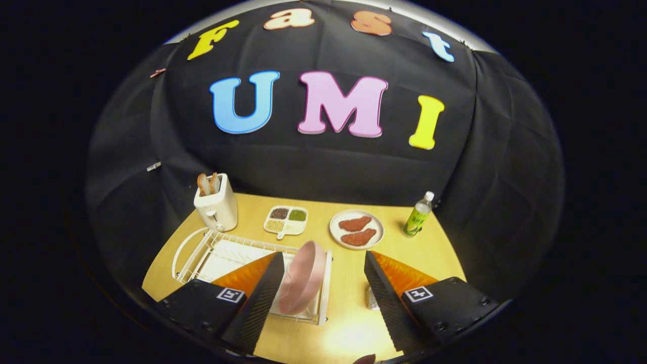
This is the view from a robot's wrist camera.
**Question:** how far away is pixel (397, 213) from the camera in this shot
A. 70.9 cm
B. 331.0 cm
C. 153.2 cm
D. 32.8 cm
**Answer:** A

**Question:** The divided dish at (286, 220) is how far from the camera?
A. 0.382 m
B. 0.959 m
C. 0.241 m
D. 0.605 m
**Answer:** D

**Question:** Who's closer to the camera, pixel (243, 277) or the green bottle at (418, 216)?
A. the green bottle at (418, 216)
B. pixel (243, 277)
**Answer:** B

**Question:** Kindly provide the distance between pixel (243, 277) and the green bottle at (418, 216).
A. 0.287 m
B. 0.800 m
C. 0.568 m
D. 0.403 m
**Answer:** C

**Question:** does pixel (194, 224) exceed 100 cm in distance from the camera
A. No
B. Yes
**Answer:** A

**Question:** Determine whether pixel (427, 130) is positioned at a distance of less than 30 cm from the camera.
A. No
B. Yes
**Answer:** A

